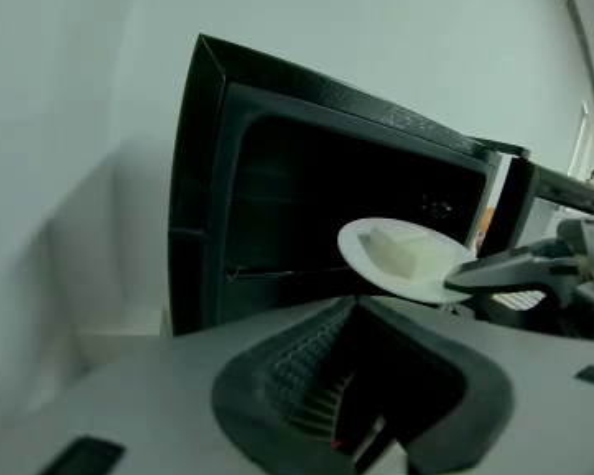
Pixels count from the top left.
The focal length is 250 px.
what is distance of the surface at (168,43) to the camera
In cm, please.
Around 41.2 centimeters.
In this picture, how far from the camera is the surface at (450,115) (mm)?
Approximately 786 millimeters.
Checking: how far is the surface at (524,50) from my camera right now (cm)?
Roughly 75.5 centimeters.
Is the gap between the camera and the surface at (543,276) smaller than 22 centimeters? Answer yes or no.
Yes
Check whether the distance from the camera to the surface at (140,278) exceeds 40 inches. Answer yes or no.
No
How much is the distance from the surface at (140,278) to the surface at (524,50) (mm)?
About 2003 millimeters apart.
